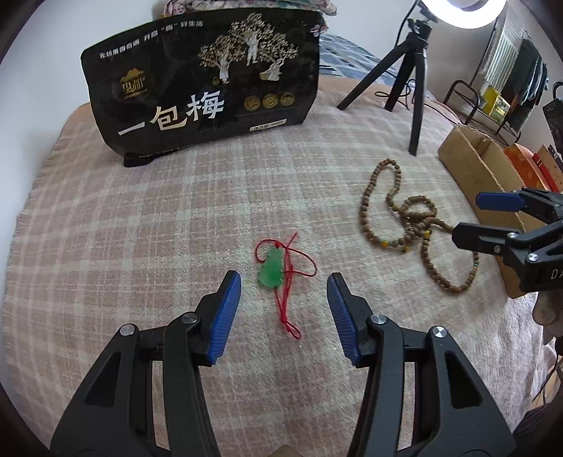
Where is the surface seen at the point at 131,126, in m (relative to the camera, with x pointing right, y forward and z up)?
(-0.145, 0.157, 0.092)

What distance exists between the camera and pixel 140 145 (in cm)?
17.8

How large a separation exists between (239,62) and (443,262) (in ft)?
0.905

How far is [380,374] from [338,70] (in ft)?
2.091

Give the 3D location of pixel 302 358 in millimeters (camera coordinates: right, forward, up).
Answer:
(13, 120, -89)

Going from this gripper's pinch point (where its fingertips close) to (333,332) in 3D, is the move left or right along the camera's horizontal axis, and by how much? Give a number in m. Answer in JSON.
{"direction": "right", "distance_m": 0.035}

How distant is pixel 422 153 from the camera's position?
268 mm

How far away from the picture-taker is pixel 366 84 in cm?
26.1

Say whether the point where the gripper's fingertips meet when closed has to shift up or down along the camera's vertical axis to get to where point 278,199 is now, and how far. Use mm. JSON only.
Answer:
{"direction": "up", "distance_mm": 54}

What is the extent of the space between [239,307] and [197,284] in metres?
0.033

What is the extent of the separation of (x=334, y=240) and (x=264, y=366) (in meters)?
0.108

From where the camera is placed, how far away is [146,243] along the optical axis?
149 millimetres

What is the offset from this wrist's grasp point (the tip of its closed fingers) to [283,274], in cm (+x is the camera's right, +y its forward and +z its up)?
(0.2, 2.0, -0.2)

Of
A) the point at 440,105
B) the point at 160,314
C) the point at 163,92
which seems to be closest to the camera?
the point at 160,314

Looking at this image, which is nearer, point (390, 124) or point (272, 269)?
point (272, 269)

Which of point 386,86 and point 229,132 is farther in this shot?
point 386,86

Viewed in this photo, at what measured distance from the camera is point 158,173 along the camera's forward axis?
0.624 feet

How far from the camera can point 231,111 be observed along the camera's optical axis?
0.657 feet

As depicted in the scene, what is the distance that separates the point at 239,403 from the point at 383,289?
0.436ft

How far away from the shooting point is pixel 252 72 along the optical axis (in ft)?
0.579

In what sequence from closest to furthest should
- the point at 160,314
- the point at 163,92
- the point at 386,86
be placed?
the point at 160,314 < the point at 163,92 < the point at 386,86

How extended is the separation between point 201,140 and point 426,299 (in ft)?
0.880

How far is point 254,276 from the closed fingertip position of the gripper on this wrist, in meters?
0.026

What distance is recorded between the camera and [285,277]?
15.0cm

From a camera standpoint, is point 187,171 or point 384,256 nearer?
point 384,256

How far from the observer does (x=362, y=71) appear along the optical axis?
1.688 feet

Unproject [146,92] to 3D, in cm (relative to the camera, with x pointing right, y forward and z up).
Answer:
(-12.4, 14.3, 11.8)
